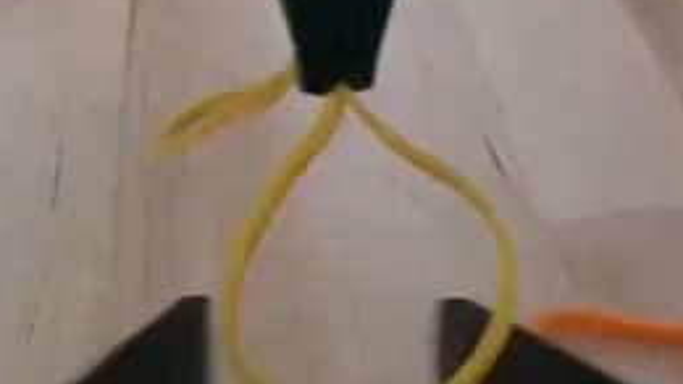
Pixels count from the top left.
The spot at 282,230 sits 183 millimetres from the camera.
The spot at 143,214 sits 187 millimetres from the camera.
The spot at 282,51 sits 225 millimetres from the camera.
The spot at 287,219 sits 185 millimetres from the camera.
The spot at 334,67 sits 115 millimetres from the camera.
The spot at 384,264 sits 176 millimetres from the camera.
